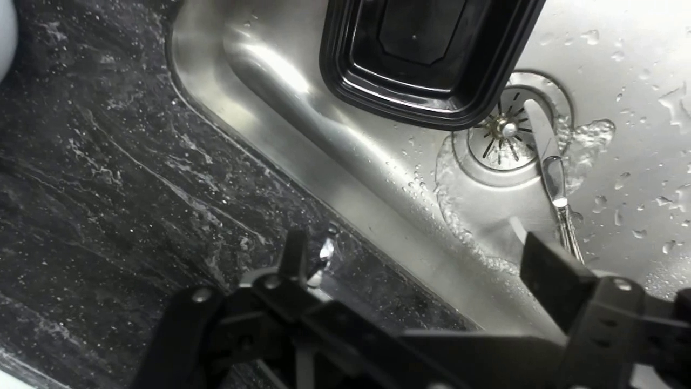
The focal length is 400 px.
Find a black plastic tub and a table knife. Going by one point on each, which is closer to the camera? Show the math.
Black plastic tub: at (426, 65), depth ≈ 35.6 cm
Table knife: at (554, 173), depth ≈ 40.3 cm
Compare the depths: 35.6 < 40.3
Answer: black plastic tub
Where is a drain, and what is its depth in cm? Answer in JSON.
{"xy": [505, 129], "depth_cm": 40.0}
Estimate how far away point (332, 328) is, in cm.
8.8
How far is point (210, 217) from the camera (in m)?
0.269
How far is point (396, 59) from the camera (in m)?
0.354
